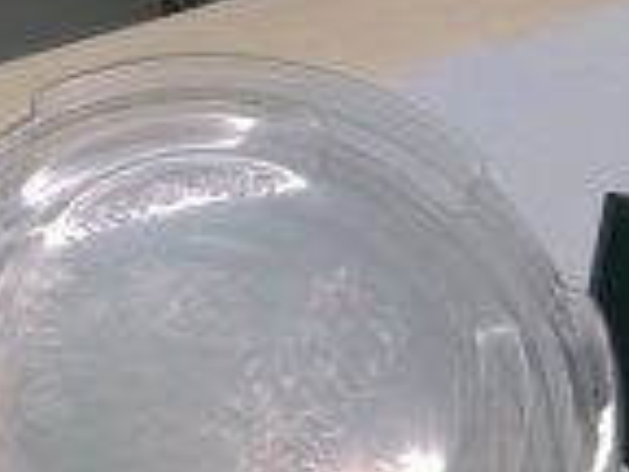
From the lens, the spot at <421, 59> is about 389 mm away.
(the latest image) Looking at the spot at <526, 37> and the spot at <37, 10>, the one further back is the spot at <37, 10>.
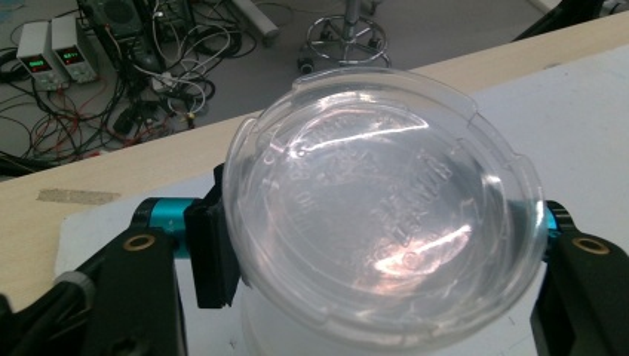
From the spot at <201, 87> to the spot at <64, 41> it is 479 mm.
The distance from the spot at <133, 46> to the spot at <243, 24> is 532 mm.
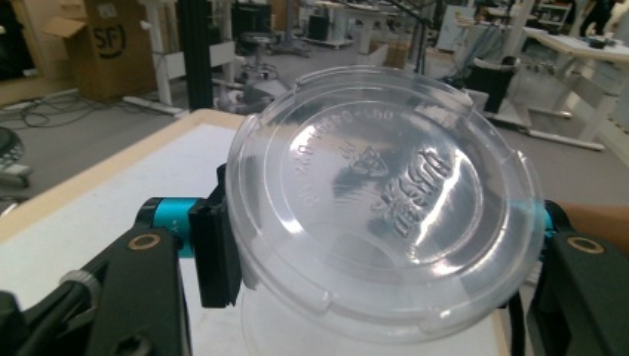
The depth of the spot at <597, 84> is 2613 mm.
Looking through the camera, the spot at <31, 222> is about 396 mm away.
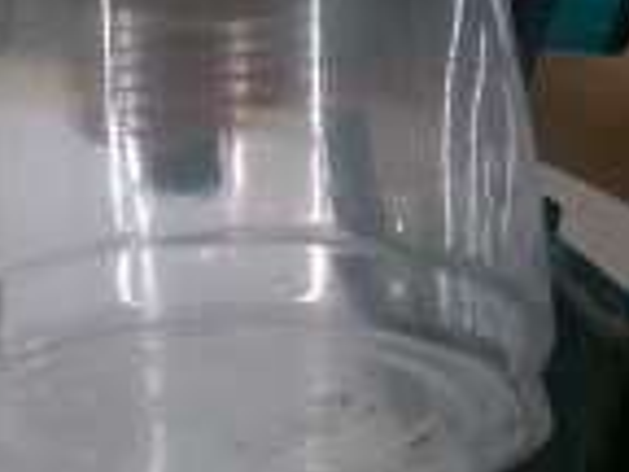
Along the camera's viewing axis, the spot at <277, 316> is 72 mm out.
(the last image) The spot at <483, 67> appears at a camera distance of 88 mm.
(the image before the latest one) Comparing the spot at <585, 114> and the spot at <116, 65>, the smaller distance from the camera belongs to the spot at <116, 65>.
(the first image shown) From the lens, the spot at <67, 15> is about 1263 mm away.
